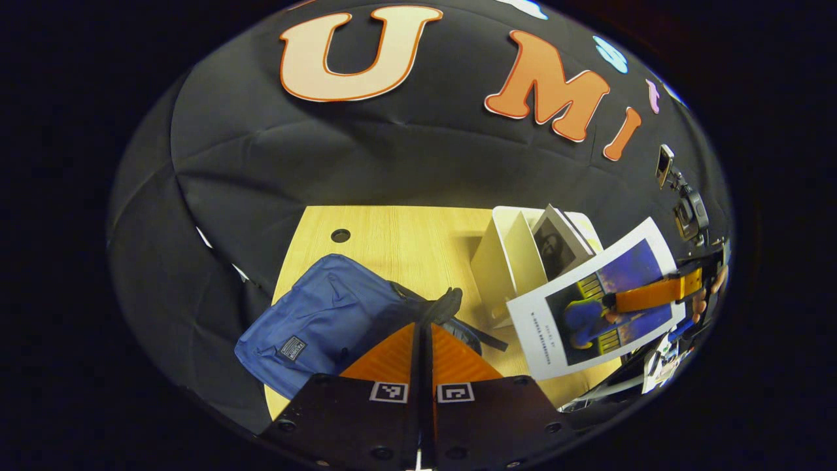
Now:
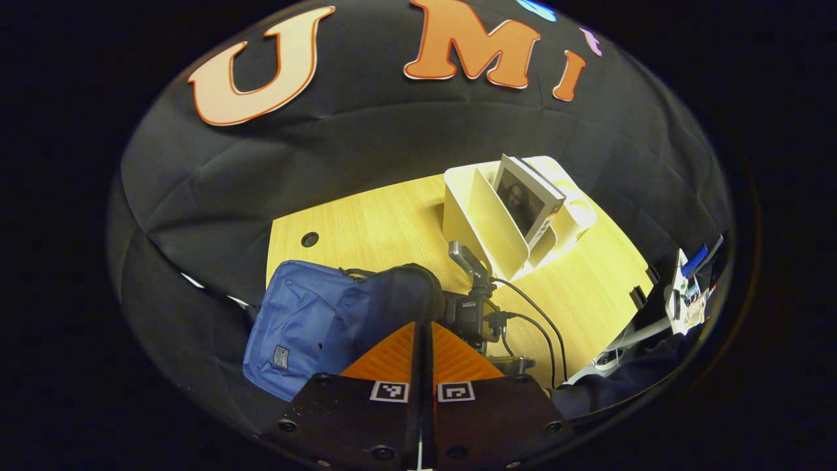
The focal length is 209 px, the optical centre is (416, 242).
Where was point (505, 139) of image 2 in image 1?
[547, 189]
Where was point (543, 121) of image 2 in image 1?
[585, 178]
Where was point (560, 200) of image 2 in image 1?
[590, 256]
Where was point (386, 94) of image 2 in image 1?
[461, 120]
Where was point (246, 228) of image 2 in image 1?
[278, 205]
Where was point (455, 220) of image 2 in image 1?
[490, 254]
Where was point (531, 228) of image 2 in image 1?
[557, 278]
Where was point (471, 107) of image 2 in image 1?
[529, 152]
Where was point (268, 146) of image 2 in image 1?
[334, 134]
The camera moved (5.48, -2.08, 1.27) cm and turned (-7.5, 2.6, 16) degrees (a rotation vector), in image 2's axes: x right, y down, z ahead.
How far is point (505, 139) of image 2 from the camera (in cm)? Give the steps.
Same point in image 1: (547, 189)
Lens distortion: too large to triangulate
Estimated depth ≈ 60.2 cm
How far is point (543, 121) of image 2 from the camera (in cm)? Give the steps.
Same point in image 1: (585, 178)
Lens distortion: too large to triangulate
Estimated depth ≈ 54.3 cm
